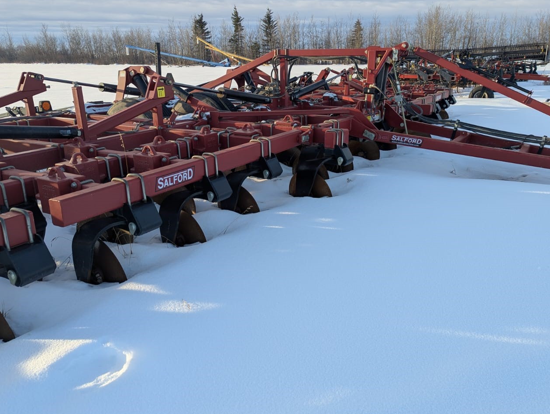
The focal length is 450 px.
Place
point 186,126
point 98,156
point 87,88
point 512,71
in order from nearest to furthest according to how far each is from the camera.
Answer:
point 98,156 → point 186,126 → point 512,71 → point 87,88

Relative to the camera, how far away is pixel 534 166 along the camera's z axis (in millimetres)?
4493

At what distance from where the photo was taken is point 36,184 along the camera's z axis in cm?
275

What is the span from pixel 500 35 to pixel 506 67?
39.6 meters

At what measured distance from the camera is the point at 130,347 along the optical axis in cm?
213

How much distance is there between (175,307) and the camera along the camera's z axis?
245 centimetres

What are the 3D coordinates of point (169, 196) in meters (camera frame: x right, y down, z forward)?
(-0.82, -0.08, 3.51)

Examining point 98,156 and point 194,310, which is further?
point 98,156

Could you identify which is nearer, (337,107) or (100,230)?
(100,230)

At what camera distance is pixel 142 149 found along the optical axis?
338 cm

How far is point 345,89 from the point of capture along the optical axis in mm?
7965

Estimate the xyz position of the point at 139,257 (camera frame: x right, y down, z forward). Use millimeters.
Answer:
(-940, 353, 3146)

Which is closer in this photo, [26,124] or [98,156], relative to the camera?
[98,156]

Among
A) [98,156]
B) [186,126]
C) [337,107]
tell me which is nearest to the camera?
[98,156]

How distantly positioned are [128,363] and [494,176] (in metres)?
4.88

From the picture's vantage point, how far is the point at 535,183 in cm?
449

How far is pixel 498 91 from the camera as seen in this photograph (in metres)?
5.31

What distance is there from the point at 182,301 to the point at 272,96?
182 inches

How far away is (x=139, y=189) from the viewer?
2859 mm

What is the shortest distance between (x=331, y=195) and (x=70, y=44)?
52.9 meters

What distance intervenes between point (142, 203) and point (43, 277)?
2.62 feet

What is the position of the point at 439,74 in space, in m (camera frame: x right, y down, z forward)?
(5.77, -4.64, 15.41)

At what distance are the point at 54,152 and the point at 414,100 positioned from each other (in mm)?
6353
